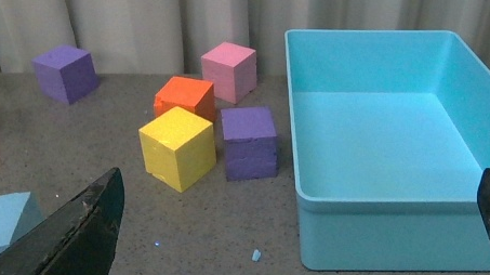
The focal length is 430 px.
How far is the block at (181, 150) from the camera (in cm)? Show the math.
True size ≈ 8.2 cm
Edge pixels: (159, 116), (199, 177)
Apparent size = √((199 − 159)² + (177 − 116)²) = 73 px
Distance from the camera = focal length × true size ÷ apparent size = 430 × 8.2 ÷ 73 = 48.3 cm
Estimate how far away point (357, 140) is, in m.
0.546
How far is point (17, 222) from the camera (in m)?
0.359
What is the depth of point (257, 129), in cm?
47.3
